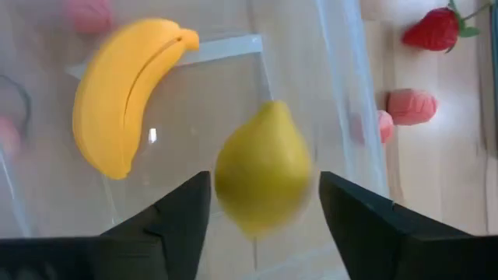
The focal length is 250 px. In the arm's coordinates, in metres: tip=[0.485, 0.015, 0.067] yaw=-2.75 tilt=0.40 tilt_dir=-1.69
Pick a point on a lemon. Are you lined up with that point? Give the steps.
Lemon: at (263, 175)
Spot straight below the gripper: (272, 183)
Gap right in the picture ~ -0.005 m
Gap up in the picture ~ 0.003 m
Picture right, in the arm's axes = (cos(yaw), sin(yaw)) = (cos(-2.75), sin(-2.75)) = (-0.924, -0.382)
Picture up, in the arm's axes = (-sin(yaw), cos(yaw)) = (0.382, -0.924)
Move = gap right * picture right + gap up * picture up = -0.005 * (-0.924, -0.382) + 0.003 * (0.382, -0.924) = (0.006, -0.001) m
Goal = tip + move = (0.485, 0.015) + (0.006, -0.001) = (0.491, 0.014) m
Length of the move = sqrt(0.006**2 + (-0.001)**2) = 0.006 m
Lined up (within 0.02 m)? 0.006 < 0.02, so yes
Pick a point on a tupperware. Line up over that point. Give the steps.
Tupperware: at (341, 101)
Spot straight below the gripper: (272, 183)
Gap right in the picture ~ 0.078 m
Gap up in the picture ~ 0.048 m
Picture right, in the arm's axes = (cos(yaw), sin(yaw)) = (cos(-2.75), sin(-2.75)) = (-0.924, -0.382)
Picture up, in the arm's axes = (-sin(yaw), cos(yaw)) = (0.382, -0.924)
Move = gap right * picture right + gap up * picture up = 0.078 * (-0.924, -0.382) + 0.048 * (0.382, -0.924) = (-0.054, -0.074) m
Goal = tip + move = (0.485, 0.015) + (-0.054, -0.074) = (0.431, -0.059) m
Length of the move = sqrt((-0.054)**2 + (-0.074)**2) = 0.092 m
Already lined up (within 0.02 m)? 0.092 >= 0.02, so no
